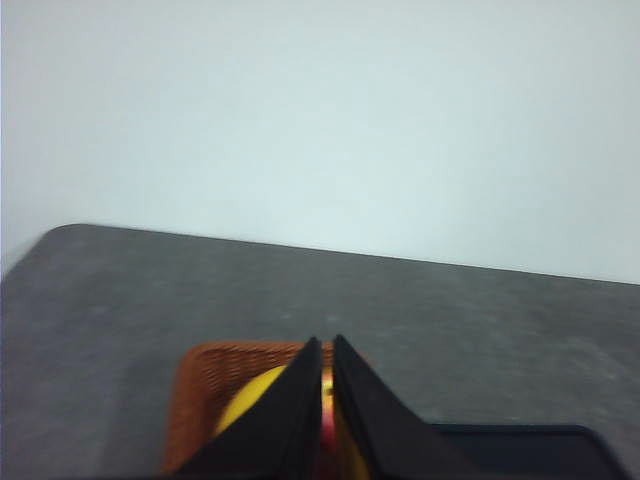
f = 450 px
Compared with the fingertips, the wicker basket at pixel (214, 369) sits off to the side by 11.5 centimeters to the left.
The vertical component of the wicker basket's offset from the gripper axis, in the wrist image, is 21.1 centimeters down.
